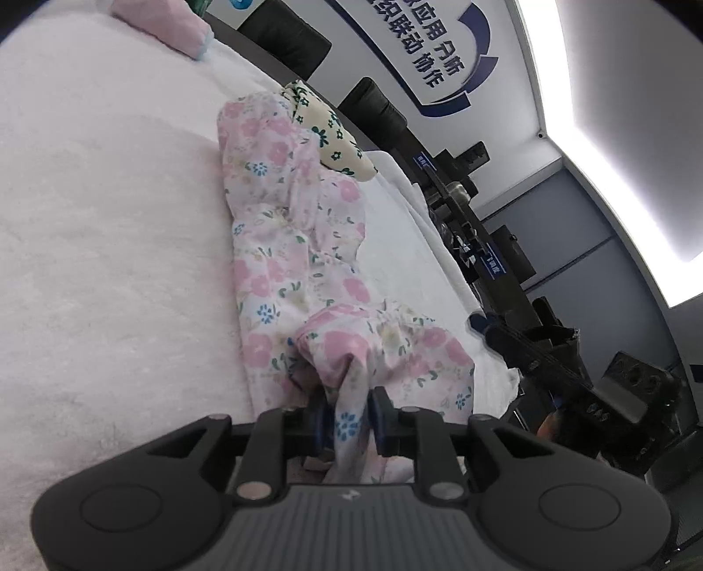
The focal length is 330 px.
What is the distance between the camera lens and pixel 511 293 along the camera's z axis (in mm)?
2244

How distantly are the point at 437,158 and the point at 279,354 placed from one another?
3.367 meters

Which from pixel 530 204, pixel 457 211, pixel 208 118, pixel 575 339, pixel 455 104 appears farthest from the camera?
pixel 530 204

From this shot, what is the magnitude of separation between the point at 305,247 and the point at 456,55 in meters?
3.341

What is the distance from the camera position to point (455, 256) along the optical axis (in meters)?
1.059

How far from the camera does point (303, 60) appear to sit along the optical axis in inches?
48.34

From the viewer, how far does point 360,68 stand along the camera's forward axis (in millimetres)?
2197

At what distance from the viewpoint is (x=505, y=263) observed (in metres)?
2.375

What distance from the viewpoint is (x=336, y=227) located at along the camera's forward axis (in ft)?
0.760

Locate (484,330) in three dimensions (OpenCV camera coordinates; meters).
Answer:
(0.090, 0.007, 0.214)

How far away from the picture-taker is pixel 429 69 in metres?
2.352

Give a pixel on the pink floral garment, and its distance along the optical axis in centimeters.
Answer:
(298,263), 18.4 centimeters

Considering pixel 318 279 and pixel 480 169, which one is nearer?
pixel 318 279

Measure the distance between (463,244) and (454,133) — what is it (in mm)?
2917

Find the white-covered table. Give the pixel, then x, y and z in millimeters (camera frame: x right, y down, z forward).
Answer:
(96, 219), at (-119, -47, 112)

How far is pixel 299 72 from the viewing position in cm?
127.0

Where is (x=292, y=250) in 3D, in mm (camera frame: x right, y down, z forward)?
(-35, -40, 185)

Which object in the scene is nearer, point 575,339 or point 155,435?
point 155,435

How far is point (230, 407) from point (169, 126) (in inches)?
8.34
